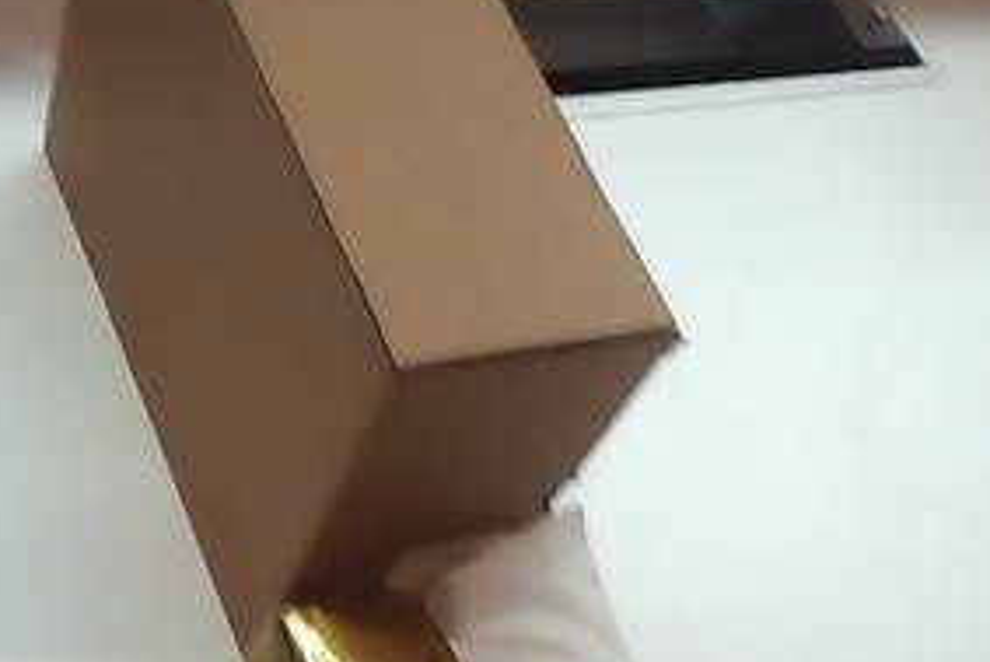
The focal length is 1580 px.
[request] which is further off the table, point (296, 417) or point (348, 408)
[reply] Point (348, 408)
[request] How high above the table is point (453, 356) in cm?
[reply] About 17.4 centimetres
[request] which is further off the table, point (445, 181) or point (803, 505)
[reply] Point (445, 181)
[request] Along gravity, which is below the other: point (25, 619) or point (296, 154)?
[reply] Point (25, 619)
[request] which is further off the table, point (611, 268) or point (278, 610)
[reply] Point (611, 268)
